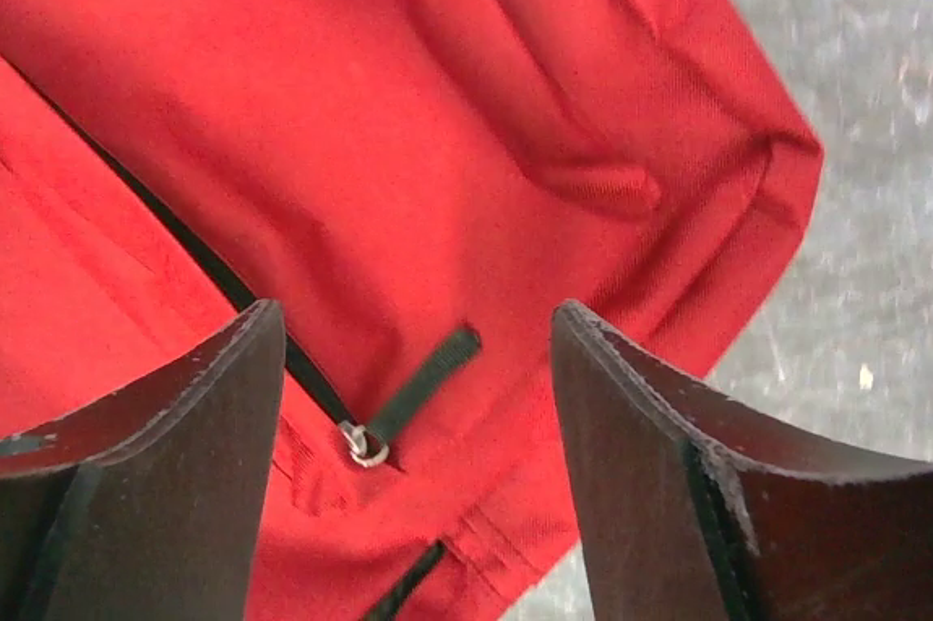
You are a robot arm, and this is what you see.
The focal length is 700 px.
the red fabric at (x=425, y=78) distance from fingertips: 11.7 cm.
